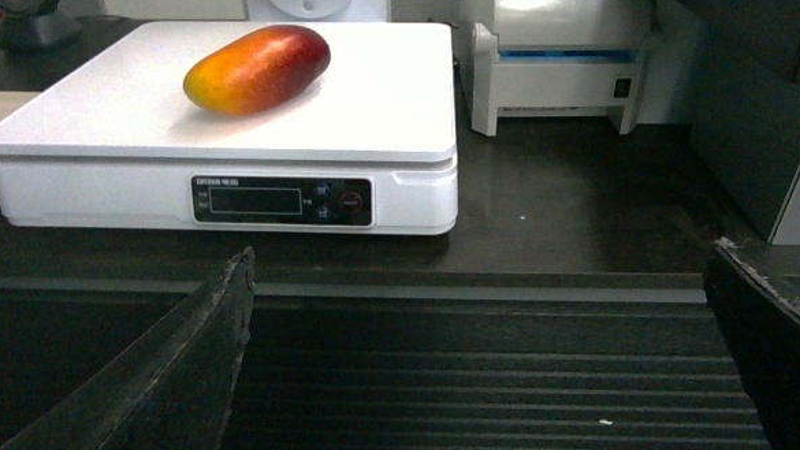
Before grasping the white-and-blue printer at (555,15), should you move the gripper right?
Yes.
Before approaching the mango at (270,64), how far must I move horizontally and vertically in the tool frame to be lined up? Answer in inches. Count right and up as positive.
(-5.0, -3.3)
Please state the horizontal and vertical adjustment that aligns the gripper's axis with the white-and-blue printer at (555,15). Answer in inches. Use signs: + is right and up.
(4.3, -3.3)
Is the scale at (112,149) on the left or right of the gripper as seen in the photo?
left
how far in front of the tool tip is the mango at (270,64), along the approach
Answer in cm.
30.5
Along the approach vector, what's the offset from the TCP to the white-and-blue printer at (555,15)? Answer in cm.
42.8
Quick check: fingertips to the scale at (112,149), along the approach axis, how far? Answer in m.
0.254
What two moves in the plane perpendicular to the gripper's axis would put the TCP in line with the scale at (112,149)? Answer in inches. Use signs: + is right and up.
(-9.1, -5.0)
